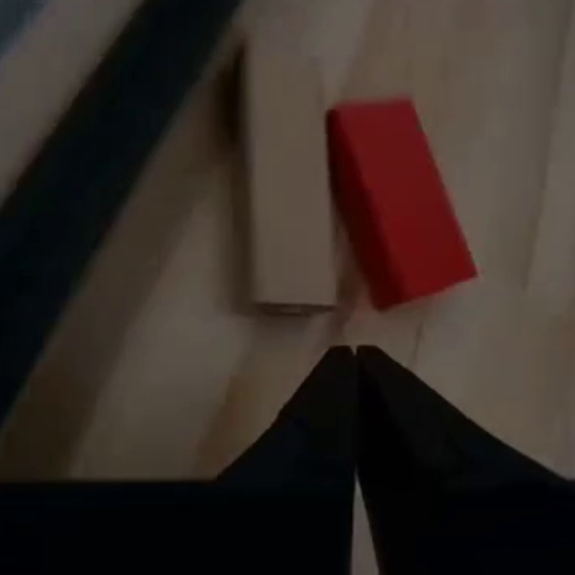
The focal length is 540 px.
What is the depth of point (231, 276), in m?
0.146
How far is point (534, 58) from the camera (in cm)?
23.6
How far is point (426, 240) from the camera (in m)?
0.160
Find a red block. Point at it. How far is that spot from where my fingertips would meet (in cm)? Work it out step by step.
Where the fingertips would meet: pixel (362, 375), depth ≈ 11.0 cm
Red block: pixel (406, 236), depth ≈ 15.7 cm
Forward = object depth - fingertip depth = 15.7 - 11.0 = 4.7 cm
Right of the fingertips ≈ 1.7 cm
Down from the fingertips ≈ -3.2 cm
Total distance = sqrt(forward^2 + right^2 + down^2) = sqrt(4.7^2 + 1.7^2 + (-3.2)^2) = 5.9 cm
